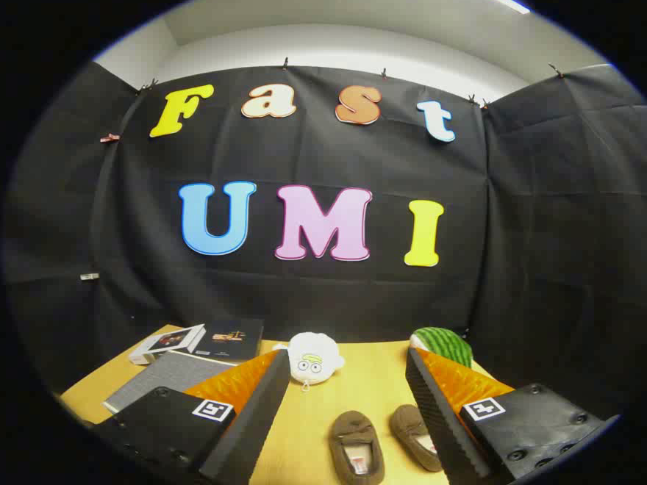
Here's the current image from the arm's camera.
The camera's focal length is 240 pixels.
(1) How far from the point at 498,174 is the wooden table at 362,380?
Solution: About 124.3 cm.
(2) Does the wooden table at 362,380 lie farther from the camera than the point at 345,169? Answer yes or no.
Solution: No.
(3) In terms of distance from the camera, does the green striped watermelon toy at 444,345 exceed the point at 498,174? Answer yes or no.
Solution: No.
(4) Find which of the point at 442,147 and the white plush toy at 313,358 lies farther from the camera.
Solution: The point at 442,147.
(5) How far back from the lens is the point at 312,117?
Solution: About 92.1 cm.
